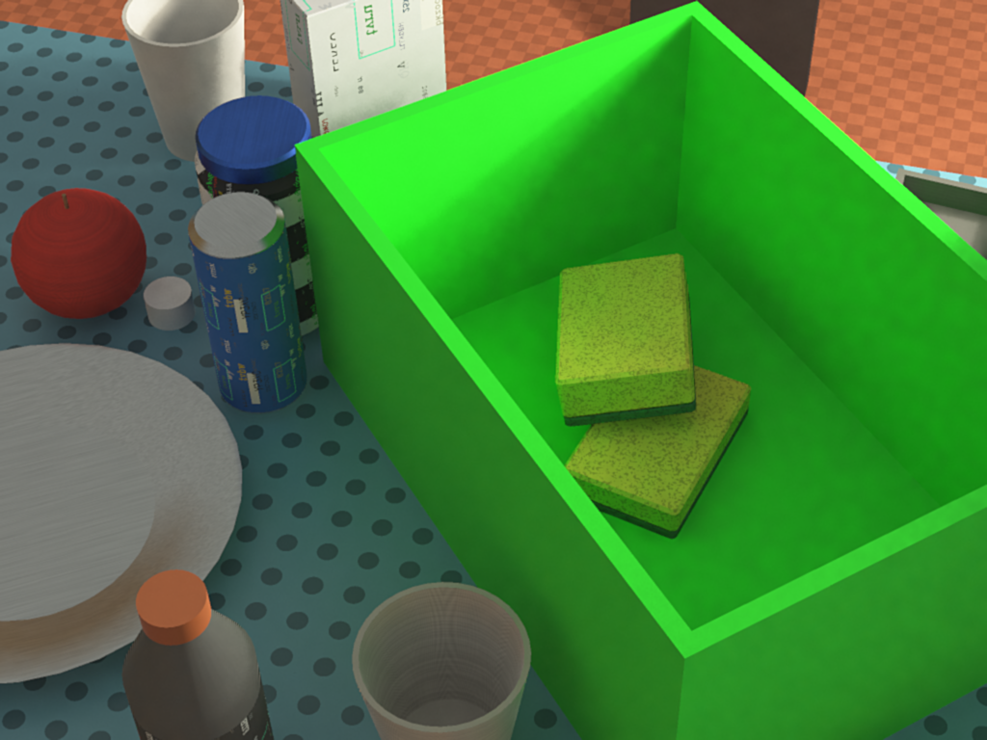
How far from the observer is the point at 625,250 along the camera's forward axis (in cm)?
111.7

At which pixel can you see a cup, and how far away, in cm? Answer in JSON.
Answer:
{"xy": [189, 66], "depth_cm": 112.1}

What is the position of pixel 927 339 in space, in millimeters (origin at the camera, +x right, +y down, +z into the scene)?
(230, -16, 917)

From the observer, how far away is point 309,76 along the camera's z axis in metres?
1.036

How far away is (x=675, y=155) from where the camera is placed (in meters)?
1.083

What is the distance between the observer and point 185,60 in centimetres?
111.6

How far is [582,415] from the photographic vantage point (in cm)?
97.3

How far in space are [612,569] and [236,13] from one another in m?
0.568

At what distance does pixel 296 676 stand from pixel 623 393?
23.5 centimetres

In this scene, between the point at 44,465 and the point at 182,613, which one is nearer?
the point at 182,613

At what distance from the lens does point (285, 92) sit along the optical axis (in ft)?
4.074

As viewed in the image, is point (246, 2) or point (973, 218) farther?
point (246, 2)

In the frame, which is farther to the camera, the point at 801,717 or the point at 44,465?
the point at 44,465

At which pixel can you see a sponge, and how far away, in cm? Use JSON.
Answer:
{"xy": [625, 341], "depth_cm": 97.6}

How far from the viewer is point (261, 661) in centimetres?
90.9

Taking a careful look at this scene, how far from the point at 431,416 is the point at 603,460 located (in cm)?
11.9

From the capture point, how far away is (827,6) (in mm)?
2714

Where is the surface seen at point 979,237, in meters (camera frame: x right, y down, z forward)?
(0.314, -0.086, 1.118)

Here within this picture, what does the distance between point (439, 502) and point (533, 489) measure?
0.520 feet
